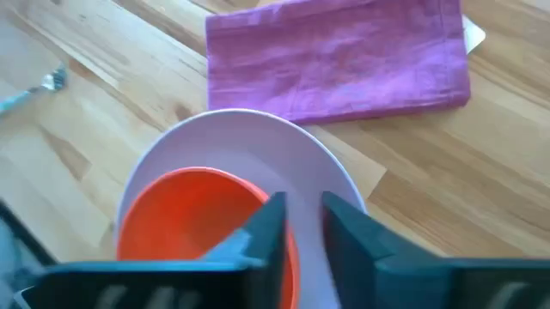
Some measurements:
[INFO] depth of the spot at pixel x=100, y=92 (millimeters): 347
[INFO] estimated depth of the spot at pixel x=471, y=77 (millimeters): 226
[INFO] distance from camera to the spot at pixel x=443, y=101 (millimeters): 221
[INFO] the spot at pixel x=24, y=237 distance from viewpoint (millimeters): 376
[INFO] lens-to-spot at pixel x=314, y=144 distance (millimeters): 239
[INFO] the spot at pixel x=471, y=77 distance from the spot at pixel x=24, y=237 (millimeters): 555
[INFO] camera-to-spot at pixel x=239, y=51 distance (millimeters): 281
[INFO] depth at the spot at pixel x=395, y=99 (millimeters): 232
